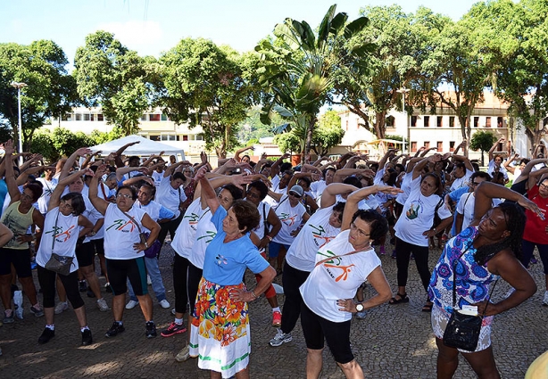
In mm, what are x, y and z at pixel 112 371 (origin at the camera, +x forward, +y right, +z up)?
(4641, -1548, -1740)

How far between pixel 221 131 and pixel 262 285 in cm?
3025

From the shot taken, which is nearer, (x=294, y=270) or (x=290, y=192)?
(x=294, y=270)

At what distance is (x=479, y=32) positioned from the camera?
31734 millimetres

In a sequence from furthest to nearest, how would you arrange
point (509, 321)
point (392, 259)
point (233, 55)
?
1. point (233, 55)
2. point (392, 259)
3. point (509, 321)

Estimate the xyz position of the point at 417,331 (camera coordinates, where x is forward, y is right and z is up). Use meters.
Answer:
(5.63, 1.66, -1.64)

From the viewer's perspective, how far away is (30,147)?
115ft

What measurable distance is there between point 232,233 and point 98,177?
8.68 feet

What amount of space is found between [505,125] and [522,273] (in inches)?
2348

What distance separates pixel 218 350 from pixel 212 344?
6 centimetres

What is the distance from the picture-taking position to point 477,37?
104 feet

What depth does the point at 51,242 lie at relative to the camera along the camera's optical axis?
524cm

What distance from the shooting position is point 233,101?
3059 centimetres

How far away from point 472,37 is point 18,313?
32.9 meters

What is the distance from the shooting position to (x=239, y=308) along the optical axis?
374 centimetres

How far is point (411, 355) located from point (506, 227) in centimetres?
229

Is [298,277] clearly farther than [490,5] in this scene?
No

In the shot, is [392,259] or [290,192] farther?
[392,259]

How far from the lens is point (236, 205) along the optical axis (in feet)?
12.2

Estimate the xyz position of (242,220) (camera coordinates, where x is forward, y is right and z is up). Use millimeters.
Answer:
(3680, -240, -237)

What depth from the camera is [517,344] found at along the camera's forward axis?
5219 mm

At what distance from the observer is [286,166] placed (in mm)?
11359

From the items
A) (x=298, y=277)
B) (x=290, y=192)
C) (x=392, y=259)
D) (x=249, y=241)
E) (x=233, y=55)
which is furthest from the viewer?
(x=233, y=55)
